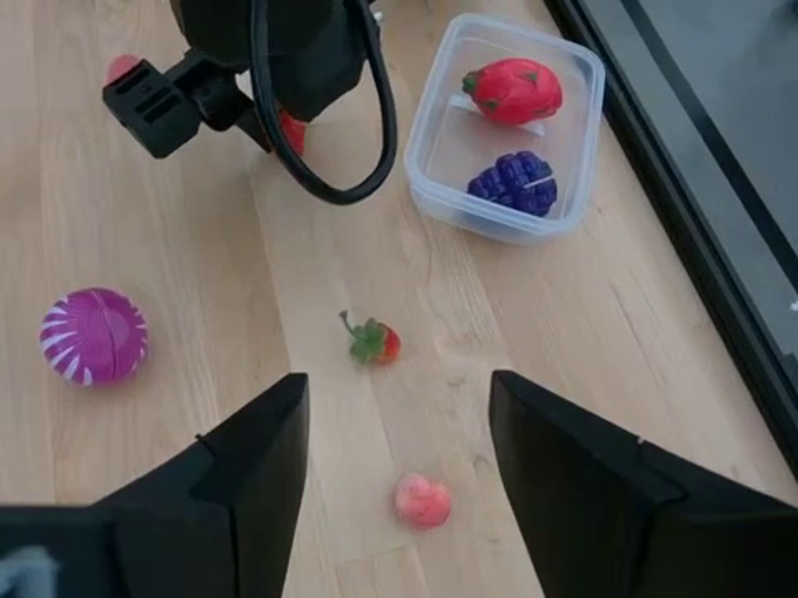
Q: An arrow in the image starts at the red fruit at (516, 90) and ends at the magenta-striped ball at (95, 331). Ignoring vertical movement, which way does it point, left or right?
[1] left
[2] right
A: 1
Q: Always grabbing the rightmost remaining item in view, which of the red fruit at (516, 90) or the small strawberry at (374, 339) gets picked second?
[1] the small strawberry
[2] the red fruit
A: 1
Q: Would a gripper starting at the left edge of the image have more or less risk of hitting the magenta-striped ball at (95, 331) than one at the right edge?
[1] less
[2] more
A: 2
